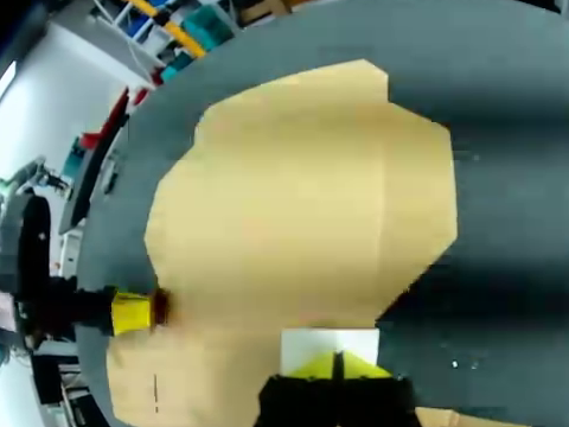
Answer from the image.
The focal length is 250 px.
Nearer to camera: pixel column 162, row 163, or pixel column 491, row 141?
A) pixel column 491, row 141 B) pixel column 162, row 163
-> A)
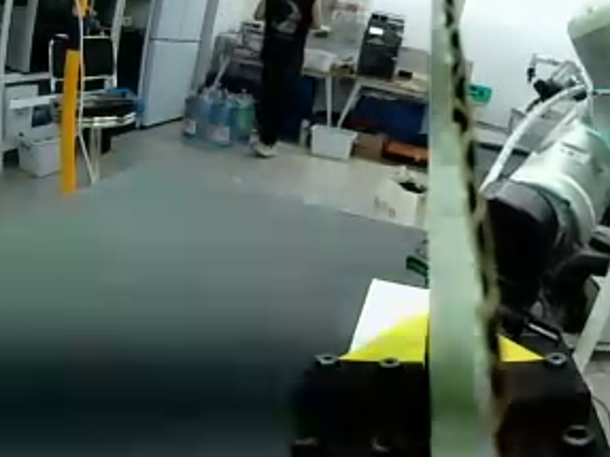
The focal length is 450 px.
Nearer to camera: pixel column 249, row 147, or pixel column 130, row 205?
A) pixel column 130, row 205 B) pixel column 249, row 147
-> A)
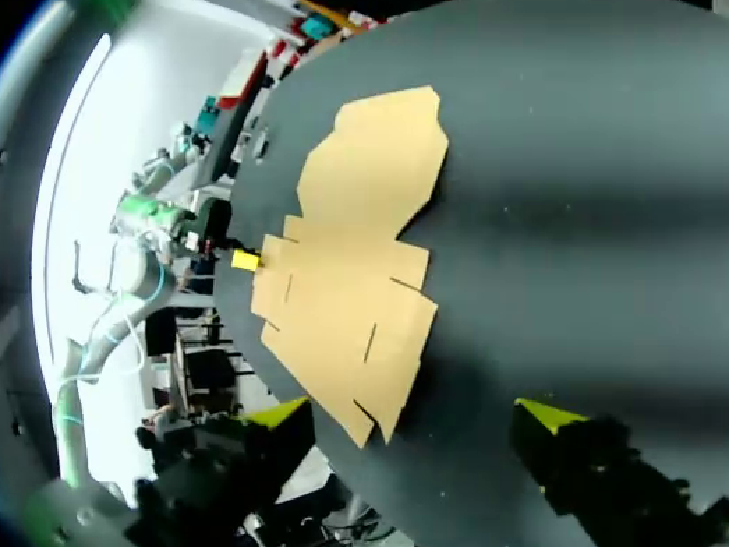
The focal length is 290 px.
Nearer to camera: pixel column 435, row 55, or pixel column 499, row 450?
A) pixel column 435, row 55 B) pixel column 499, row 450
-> B)
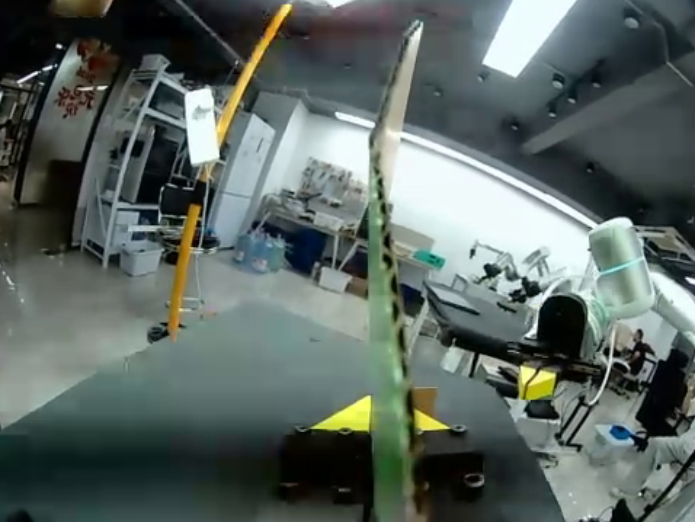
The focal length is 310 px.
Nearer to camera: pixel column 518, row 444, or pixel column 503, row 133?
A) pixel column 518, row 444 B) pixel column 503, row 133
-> A)
